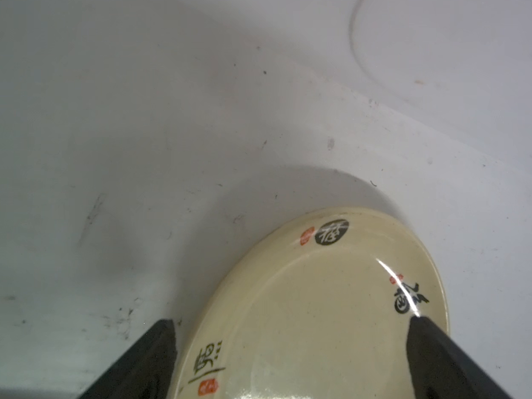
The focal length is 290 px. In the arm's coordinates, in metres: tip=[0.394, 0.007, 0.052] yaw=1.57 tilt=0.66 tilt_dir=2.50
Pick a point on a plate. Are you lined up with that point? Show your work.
Plate: pixel (311, 339)
Going straight down, the gripper lands at: (258, 292)
Gap right in the picture ≈ 0.027 m
Gap up in the picture ≈ -0.025 m
Picture right, in the arm's axes = (cos(yaw), sin(yaw)) = (cos(1.57), sin(1.57)) = (0.001, 1.000)
Picture up, in the arm's axes = (-sin(yaw), cos(yaw)) = (-1.000, 0.001)
Move = gap right × picture right + gap up × picture up = 0.027 × (0.001, 1.000) + (-0.025) × (-1.000, 0.001) = (0.025, 0.027) m
Goal = tip + move = (0.394, 0.007) + (0.025, 0.027) = (0.419, 0.034) m
Distance to move = √(0.025² + 0.027²) = 0.037 m
Lined up (within 0.02 m)? 0.037 ≥ 0.02, so no
